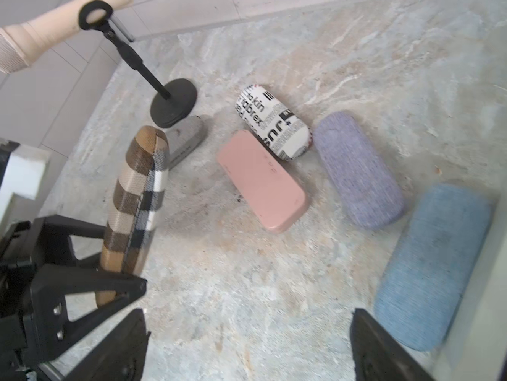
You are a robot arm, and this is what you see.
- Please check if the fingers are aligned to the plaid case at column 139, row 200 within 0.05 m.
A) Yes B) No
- B
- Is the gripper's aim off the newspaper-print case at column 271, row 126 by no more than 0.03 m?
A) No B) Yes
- A
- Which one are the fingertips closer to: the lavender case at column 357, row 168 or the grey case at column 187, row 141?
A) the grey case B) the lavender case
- B
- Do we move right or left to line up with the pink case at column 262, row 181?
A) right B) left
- A
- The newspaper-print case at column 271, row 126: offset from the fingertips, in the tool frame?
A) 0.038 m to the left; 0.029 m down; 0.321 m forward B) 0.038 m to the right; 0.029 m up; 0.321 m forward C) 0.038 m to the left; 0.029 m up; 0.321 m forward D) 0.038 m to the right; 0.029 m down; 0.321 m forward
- D
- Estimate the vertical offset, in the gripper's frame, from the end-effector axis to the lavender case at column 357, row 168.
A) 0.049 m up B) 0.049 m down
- B
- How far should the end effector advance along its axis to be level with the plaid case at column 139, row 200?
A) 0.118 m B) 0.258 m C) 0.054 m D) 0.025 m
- A
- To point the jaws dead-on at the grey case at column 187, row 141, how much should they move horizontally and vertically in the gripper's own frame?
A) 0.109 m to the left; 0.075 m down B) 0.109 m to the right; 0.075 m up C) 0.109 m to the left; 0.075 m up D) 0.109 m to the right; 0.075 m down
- A
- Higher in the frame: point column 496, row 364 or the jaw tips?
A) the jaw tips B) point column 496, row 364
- A
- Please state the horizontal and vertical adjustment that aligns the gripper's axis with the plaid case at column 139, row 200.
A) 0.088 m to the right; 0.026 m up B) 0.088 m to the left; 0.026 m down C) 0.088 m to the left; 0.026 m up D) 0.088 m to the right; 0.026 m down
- B
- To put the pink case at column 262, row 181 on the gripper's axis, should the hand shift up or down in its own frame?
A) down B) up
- A
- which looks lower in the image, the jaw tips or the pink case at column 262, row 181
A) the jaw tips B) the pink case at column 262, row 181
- A
